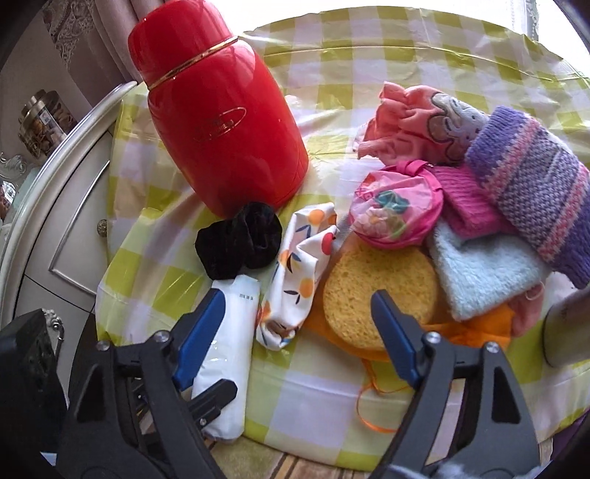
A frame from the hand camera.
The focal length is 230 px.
In this picture, how far from the camera is the spot at pixel x=203, y=83?
a: 3.0 in
b: 5.3 in
c: 1.8 in
b: 5.3 in
In this picture, how far from the camera is the spot at pixel x=364, y=336?
a: 4.9 in
b: 2.9 in
c: 8.6 in
d: 1.7 in
a: 4.9 in
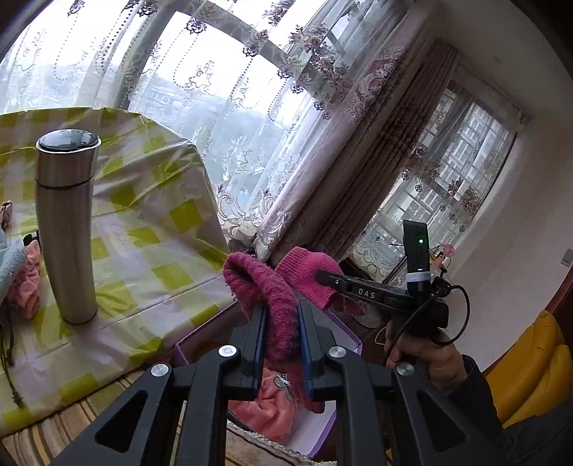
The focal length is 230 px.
In this picture, how far from the camera is the spot at pixel x=383, y=275?
a: 126.7 in
b: 78.4 in
c: 48.5 in
d: 204.9 in
b: 78.4 in
In this picture, how far from the camera is the spot at pixel x=103, y=310?
a: 3.6 in
b: 5.6 in
c: 8.5 in
c: 8.5 in
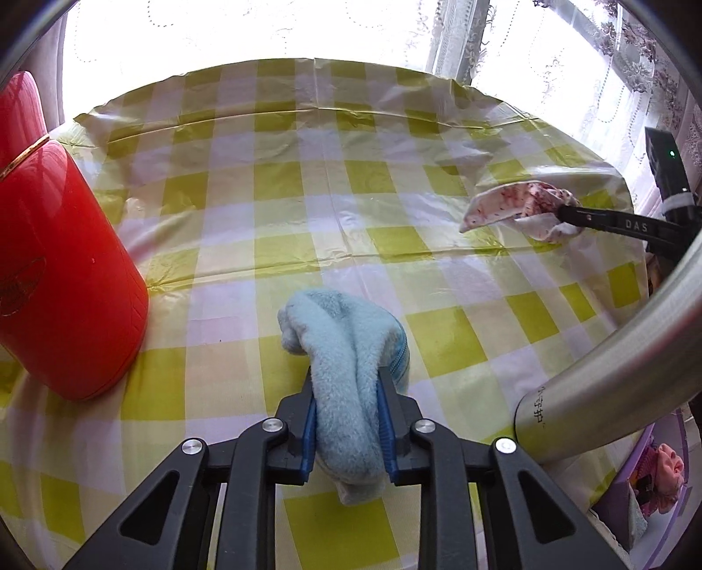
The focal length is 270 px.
In this picture, how far from the camera is the spot at pixel x=367, y=374?
a: 2.4 in
b: 1.3 in
c: 0.7 in
d: 4.3 in
d: 4.3 in
In this picture, how far from the camera is the spot at pixel x=145, y=307?
a: 6.8 in
b: 11.9 in
c: 20.9 in
a: 6.8 in
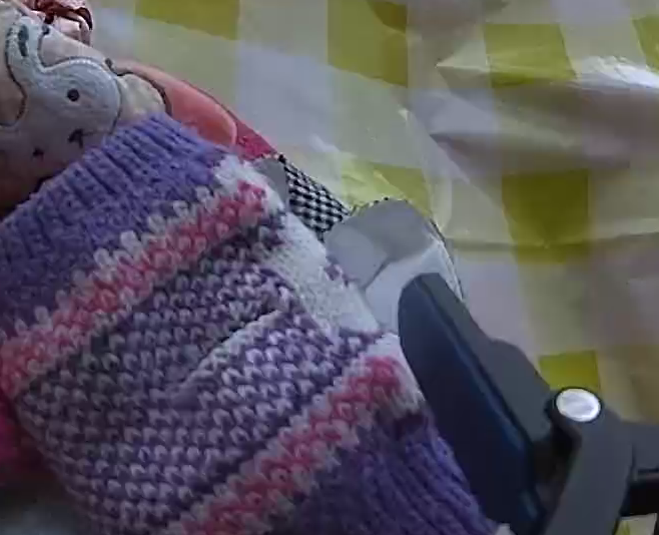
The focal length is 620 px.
In this picture, how far from the camera is the spot at pixel x=616, y=132?
a: 13.8 in
b: 9.5 in
a: 13.8 in
In this picture, how far from the camera is the spot at pixel x=440, y=532?
a: 4.9 in
b: 2.9 in
a: 4.9 in
